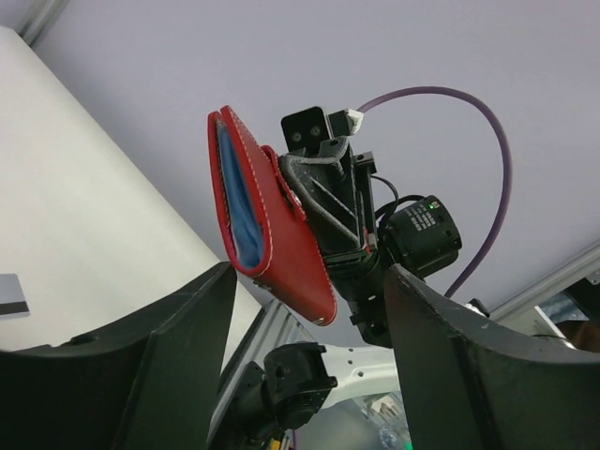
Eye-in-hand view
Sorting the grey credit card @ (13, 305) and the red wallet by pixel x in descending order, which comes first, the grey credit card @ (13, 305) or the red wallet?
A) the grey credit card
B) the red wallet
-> B
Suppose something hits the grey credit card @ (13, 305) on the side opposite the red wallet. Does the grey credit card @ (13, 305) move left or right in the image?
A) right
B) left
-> A
